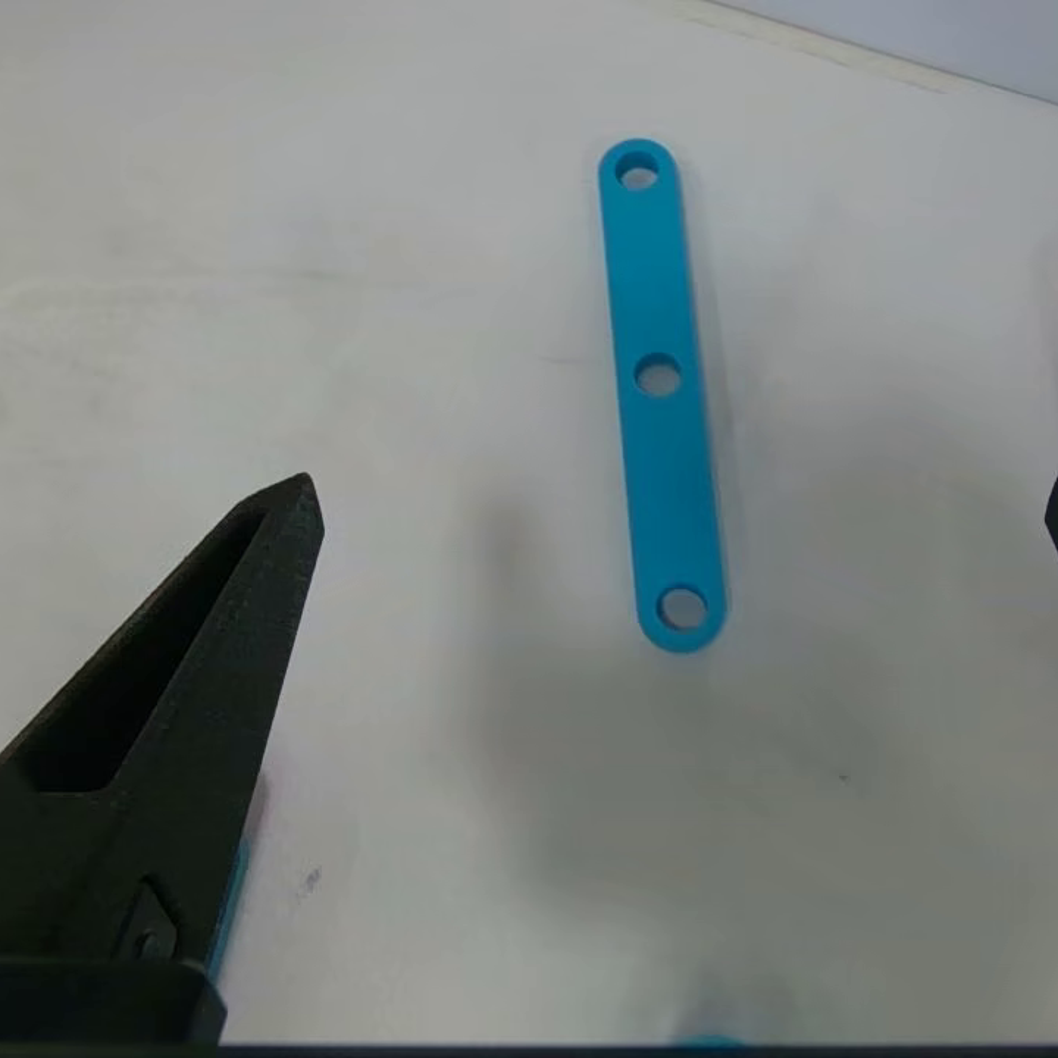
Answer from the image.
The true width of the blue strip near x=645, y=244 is 0.017 m.
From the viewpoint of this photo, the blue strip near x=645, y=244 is 0.209 m away.
